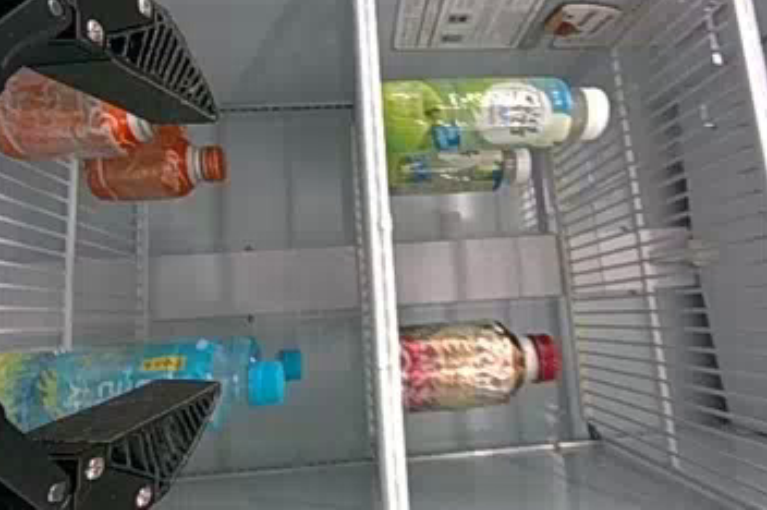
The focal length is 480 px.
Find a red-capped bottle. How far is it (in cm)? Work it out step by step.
Position in the image: (469, 362)
Endpoints: (477, 321), (484, 406)
Size in the image = √((484 − 477)² + (406 − 321)²) = 85 px
True size ≈ 6.2 cm
Depth = focal length × true size ÷ size in the image = 480 × 6.2 ÷ 85 = 35.0 cm
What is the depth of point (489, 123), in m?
0.34
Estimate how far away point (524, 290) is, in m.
0.64
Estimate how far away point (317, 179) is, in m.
0.67
